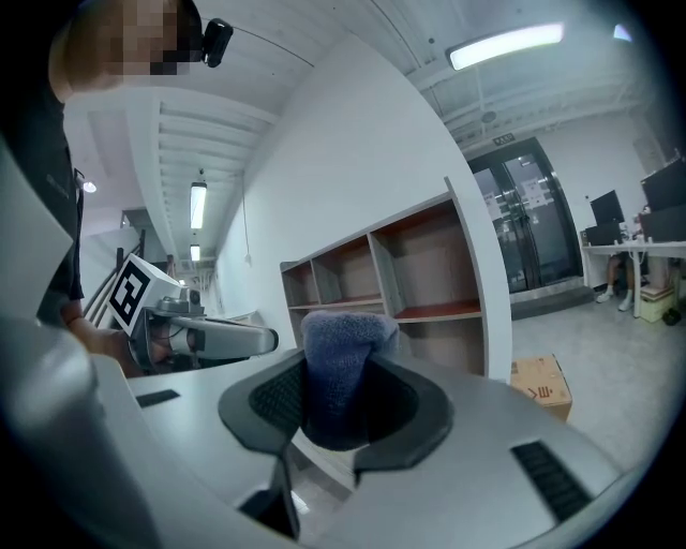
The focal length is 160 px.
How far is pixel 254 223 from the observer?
1.54 m

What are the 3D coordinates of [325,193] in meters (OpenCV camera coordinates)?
(-0.077, -0.396, 0.797)

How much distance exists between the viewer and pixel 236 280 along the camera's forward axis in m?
2.28

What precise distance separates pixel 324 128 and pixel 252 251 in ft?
4.45

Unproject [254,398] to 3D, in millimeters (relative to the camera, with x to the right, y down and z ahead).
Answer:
(-35, 52, 51)

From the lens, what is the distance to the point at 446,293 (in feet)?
1.51

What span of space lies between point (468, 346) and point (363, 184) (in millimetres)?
717

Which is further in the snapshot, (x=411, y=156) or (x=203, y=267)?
(x=203, y=267)

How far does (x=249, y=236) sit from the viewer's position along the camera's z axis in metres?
1.67

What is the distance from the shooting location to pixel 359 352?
0.08 meters

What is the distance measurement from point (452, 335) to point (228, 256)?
3.16 m

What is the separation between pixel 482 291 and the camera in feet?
0.95

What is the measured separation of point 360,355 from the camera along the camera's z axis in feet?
0.27

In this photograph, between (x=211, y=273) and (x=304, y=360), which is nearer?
(x=304, y=360)

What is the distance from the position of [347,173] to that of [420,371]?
31.27 inches

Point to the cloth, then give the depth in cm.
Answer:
[341,369], 7.9 cm

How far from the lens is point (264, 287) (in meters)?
1.46
